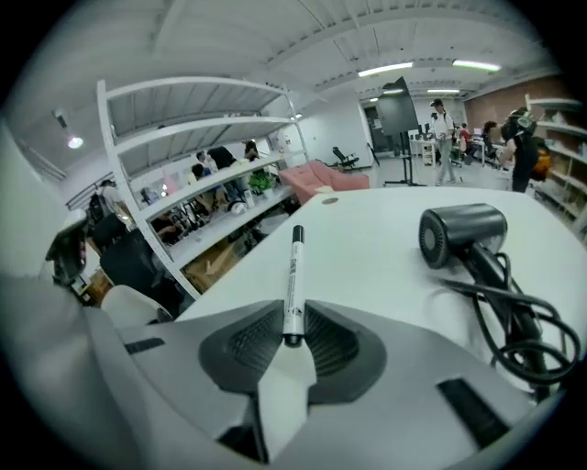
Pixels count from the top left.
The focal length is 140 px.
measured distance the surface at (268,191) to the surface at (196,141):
85 centimetres
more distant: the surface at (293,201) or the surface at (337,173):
The surface at (293,201)
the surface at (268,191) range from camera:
139 centimetres
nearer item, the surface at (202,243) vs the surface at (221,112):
The surface at (202,243)
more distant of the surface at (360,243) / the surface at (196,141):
The surface at (196,141)
